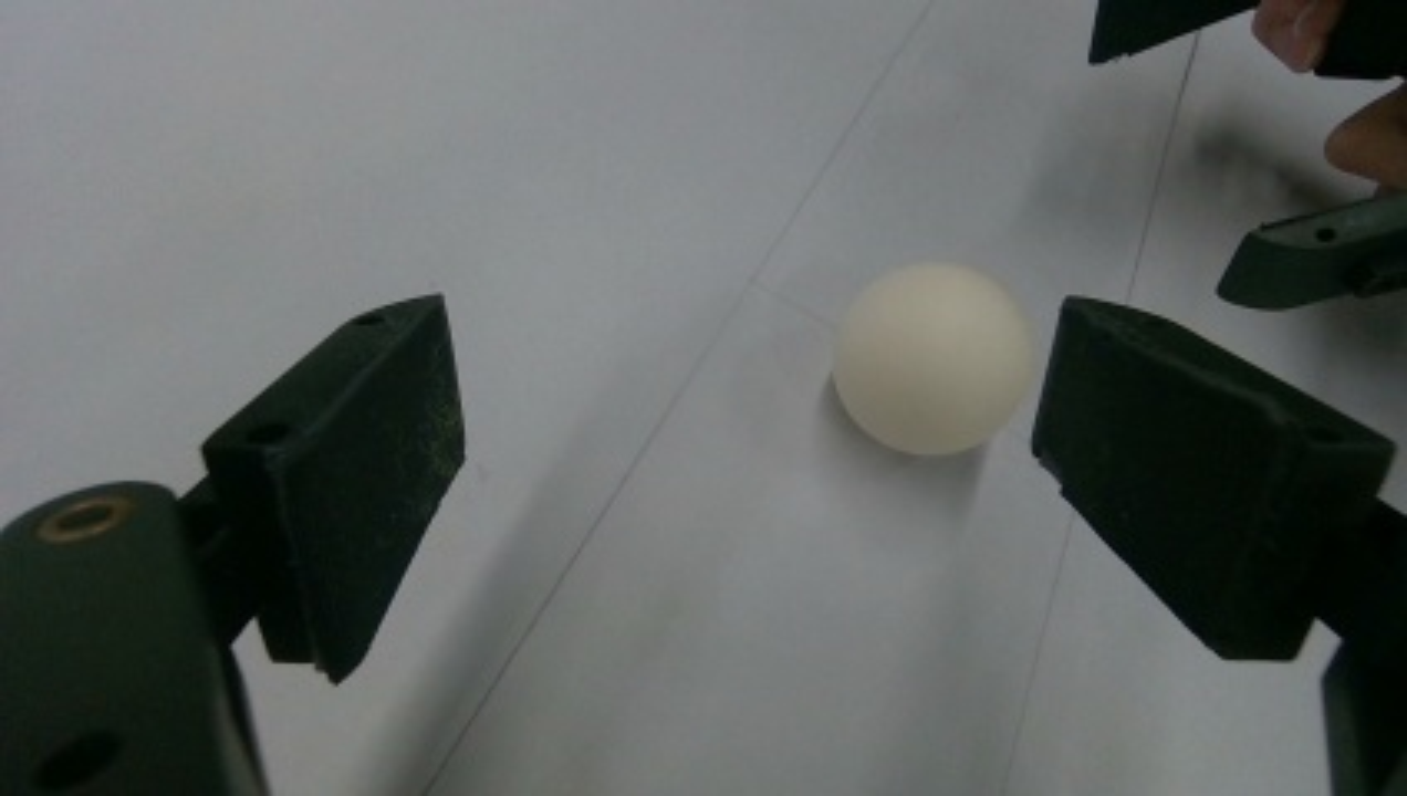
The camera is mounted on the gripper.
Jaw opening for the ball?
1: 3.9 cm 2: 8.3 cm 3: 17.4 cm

1

